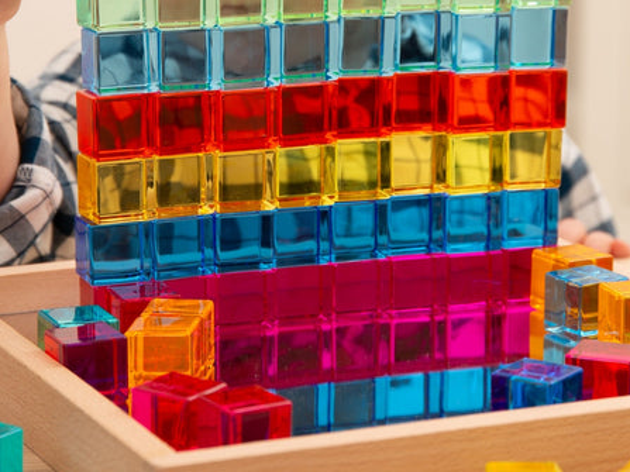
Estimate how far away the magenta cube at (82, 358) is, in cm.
80.9
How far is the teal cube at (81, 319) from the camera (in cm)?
82.8
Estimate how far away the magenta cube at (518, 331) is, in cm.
87.7
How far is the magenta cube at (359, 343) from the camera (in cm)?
86.0
